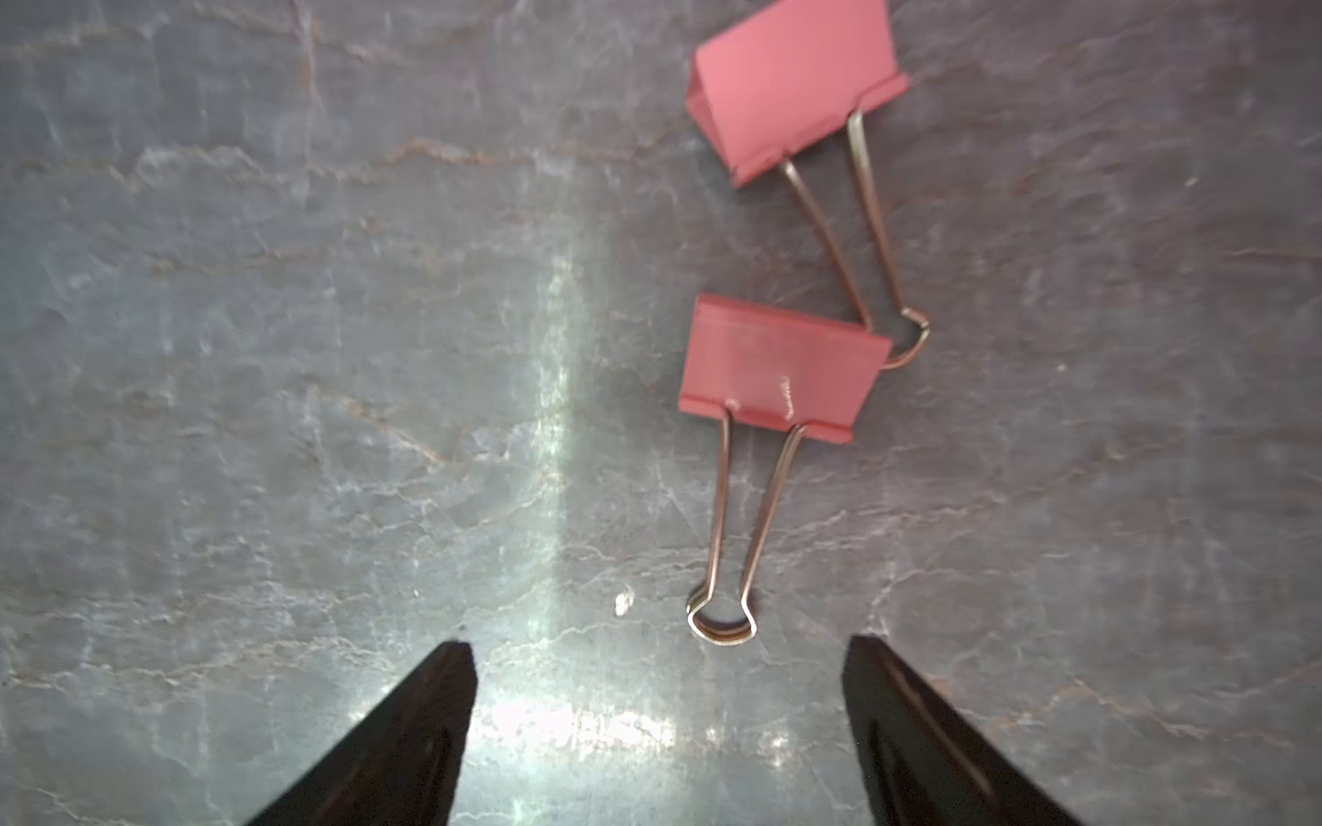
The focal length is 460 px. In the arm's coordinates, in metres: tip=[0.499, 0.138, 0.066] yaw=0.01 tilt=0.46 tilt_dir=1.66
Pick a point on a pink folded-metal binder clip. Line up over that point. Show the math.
Pink folded-metal binder clip: pixel (792, 76)
Going straight down, the gripper lands at: (661, 577)
Error right in the image ≈ 0.033 m
Error up in the image ≈ 0.131 m
Image right, in the arm's axes = (cos(yaw), sin(yaw)) = (cos(0.01), sin(0.01)) = (1.000, 0.010)
Image up, in the arm's axes = (-sin(yaw), cos(yaw)) = (-0.010, 1.000)
Move = error right * image right + error up * image up = 0.033 * (1.000, 0.010) + 0.131 * (-0.010, 1.000) = (0.032, 0.131) m
Target = tip + move = (0.499, 0.138) + (0.032, 0.131) = (0.531, 0.269) m
Length of the move = sqrt(0.032^2 + 0.131^2) = 0.135 m
Lined up before the move (within 0.02 m)? 0.135 >= 0.02, so no
